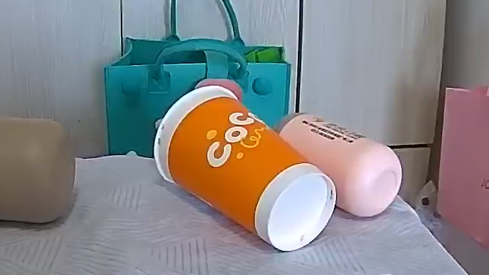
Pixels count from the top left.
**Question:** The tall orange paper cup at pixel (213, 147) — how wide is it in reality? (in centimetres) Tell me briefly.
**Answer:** 6.8 centimeters

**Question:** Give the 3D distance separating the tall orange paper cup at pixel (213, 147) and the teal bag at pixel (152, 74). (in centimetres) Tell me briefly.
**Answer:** Approximately 46.3 centimeters.

